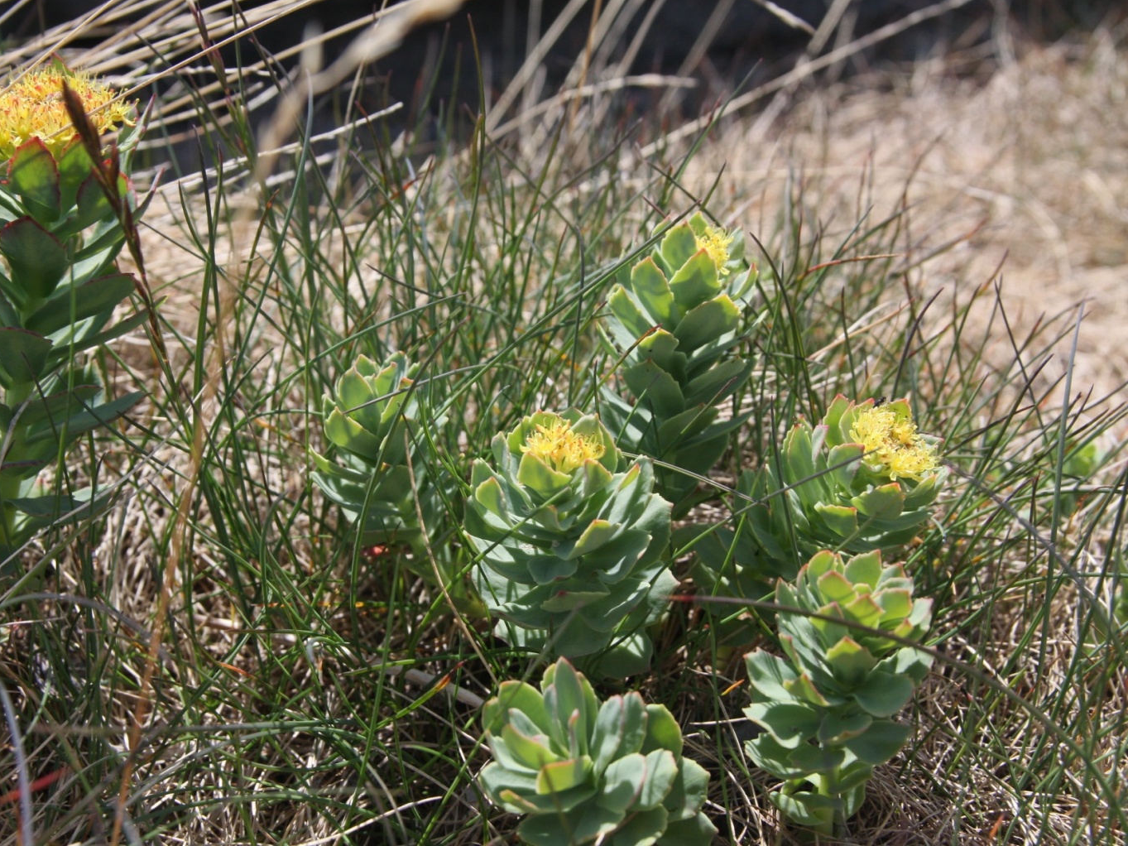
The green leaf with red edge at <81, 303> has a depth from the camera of 39 centimeters.
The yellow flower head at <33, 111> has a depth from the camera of 37 centimeters.
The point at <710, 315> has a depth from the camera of 41 centimeters.
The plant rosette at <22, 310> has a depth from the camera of 39 centimeters.
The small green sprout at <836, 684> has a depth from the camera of 36 centimeters.
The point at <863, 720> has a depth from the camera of 35 centimeters.
